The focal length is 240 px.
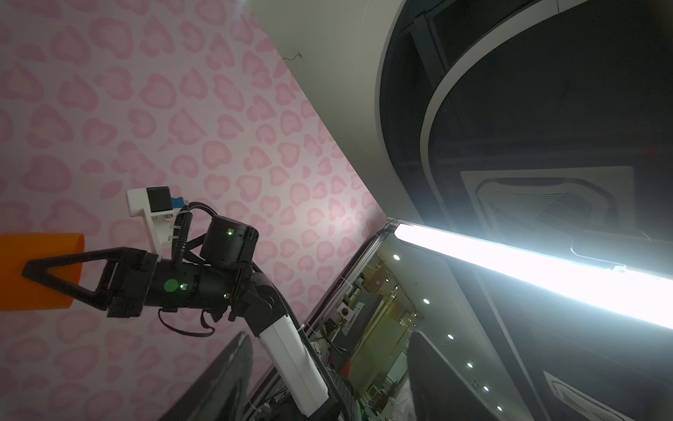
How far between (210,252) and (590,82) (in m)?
2.23

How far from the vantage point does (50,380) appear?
502mm

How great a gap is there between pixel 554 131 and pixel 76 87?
2.36 metres

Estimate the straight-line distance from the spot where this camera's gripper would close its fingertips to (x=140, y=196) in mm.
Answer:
316

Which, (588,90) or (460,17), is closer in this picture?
(588,90)

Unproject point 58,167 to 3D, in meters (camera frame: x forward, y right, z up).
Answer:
(0.477, -0.547, 0.083)

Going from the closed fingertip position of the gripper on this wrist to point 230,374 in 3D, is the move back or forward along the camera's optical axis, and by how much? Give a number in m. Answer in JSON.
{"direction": "back", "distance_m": 0.020}

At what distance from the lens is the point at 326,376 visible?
1.344 feet

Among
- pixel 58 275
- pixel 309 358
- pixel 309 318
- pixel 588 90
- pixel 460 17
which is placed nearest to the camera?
pixel 58 275

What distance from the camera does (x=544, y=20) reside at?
1.07m

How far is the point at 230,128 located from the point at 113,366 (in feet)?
1.99

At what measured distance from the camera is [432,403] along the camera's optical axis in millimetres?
75

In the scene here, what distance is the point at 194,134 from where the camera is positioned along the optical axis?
1.935ft

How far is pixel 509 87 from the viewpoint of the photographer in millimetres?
1720

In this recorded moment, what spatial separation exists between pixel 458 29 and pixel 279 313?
2368 mm

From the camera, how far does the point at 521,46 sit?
4.968 feet

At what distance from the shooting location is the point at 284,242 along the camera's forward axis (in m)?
0.74

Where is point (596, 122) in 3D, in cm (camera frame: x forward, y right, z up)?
(144.7, 165.9, 50.5)

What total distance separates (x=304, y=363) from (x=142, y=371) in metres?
0.49

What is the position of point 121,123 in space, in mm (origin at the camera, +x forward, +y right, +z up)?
(518, -453, 180)

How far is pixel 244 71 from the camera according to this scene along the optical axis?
2.067 feet

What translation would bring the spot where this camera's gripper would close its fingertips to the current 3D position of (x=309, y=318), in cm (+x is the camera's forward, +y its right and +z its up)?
(70.2, -6.0, -28.9)

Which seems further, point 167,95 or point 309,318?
point 309,318

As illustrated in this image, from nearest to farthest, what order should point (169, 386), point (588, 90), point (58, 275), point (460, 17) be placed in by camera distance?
1. point (58, 275)
2. point (169, 386)
3. point (588, 90)
4. point (460, 17)

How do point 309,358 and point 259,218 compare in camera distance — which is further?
point 259,218

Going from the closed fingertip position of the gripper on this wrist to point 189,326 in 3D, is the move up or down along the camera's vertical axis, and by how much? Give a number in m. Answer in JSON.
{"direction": "down", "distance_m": 0.237}

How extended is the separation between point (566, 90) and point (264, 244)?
209.3cm
